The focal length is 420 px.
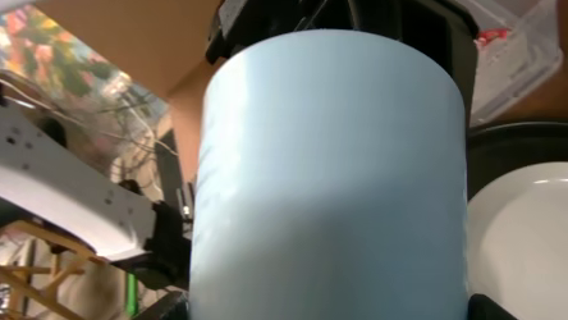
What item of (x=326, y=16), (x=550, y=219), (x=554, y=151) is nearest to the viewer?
(x=326, y=16)

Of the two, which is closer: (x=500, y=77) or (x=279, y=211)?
(x=279, y=211)

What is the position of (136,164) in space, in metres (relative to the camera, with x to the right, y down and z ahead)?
(-0.896, 0.028, 2.623)

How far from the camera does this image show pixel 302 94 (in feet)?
0.27

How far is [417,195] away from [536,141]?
1.353 ft

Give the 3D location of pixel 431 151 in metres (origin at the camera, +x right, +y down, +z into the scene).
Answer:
(0.031, -0.002, 0.084)

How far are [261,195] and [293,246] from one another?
1.2 centimetres

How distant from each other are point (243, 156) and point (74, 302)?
2.69 metres

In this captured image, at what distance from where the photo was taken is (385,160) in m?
0.08

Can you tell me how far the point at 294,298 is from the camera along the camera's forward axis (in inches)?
2.85

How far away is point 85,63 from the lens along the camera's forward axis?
260.2 centimetres

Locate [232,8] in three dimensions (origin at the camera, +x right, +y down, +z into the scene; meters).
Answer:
(-0.019, -0.056, 0.157)

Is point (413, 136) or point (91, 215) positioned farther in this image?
point (91, 215)

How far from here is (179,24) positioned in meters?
0.91

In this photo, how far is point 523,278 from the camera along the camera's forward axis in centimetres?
36.2

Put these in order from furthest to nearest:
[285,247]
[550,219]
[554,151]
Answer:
[554,151]
[550,219]
[285,247]

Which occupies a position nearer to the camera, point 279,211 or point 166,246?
point 279,211

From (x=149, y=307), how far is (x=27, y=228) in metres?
1.96

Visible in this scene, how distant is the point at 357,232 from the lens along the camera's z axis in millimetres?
74

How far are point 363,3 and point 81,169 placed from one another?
36.8 centimetres

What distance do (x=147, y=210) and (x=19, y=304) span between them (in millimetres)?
2186

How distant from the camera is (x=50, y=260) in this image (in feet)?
7.95

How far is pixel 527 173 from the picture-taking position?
1.283ft
